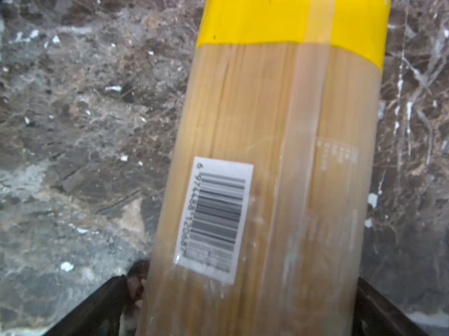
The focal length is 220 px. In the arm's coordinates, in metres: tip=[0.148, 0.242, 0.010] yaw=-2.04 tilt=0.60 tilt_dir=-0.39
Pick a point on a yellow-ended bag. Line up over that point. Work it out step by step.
Yellow-ended bag: at (279, 115)
Where the gripper would land: (232, 286)
Gap right in the image ≈ 0.018 m
Gap up in the image ≈ 0.064 m
Image right, in the arm's axes = (cos(yaw), sin(yaw)) = (cos(-2.04), sin(-2.04)) = (-0.452, -0.892)
Image up, in the arm's axes = (-sin(yaw), cos(yaw)) = (0.892, -0.452)
Move = gap right * image right + gap up * image up = 0.018 * (-0.452, -0.892) + 0.064 * (0.892, -0.452) = (0.049, -0.045) m
Target = tip + move = (0.148, 0.242) + (0.049, -0.045) = (0.197, 0.197) m
Distance to move = sqrt(0.049^2 + (-0.045)^2) = 0.067 m
Lined up already (within 0.02 m)? 0.067 >= 0.02, so no
